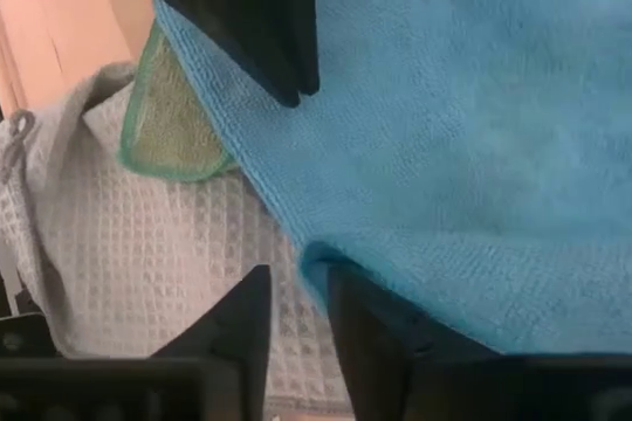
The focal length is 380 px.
<question>Which ways, and how much each, should the gripper shift so its fingertips land on the cloth at pixel (x=441, y=173)? Use millimeters. Roughly is fine.</question>
<answer>right: 54 mm, up: 21 mm, forward: 38 mm</answer>
<question>To get my fingers lined up with the towel at pixel (x=173, y=151), which way and how far do I move sideways? Use millimeters. Roughly is fine.</question>
<answer>left: 49 mm</answer>
<question>In the picture from the camera on the wrist, what's the up/down difference between the towel at pixel (x=173, y=151) and the gripper's direction line? Use millimeters. Roughly is fine.</question>
<answer>up: 23 mm</answer>
<question>How far ahead, along the approach direction, is the towel at pixel (x=173, y=151) from the gripper fingers? Use millimeters. Roughly is fine.</question>
<answer>about 68 mm</answer>
